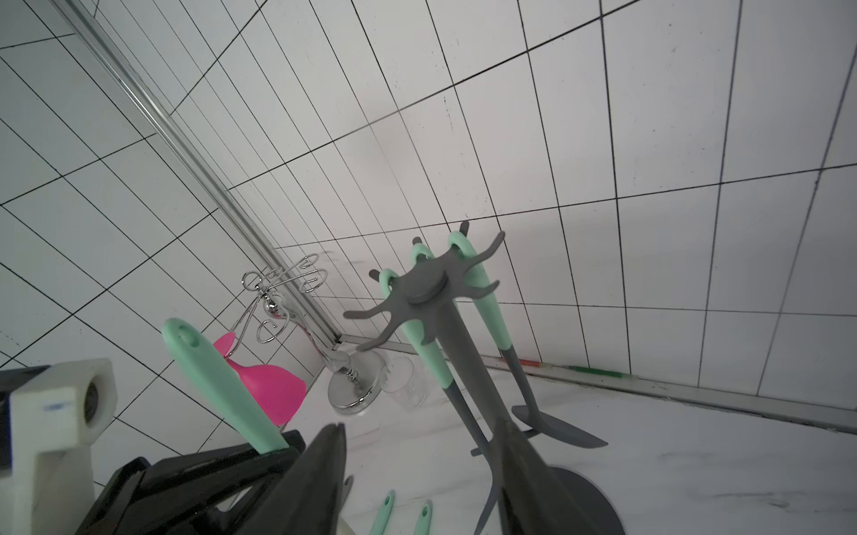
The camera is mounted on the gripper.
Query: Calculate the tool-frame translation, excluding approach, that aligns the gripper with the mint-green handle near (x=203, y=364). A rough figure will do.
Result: Left: 115 mm and down: 28 mm.
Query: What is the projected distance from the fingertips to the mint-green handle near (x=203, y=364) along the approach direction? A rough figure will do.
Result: 59 mm.
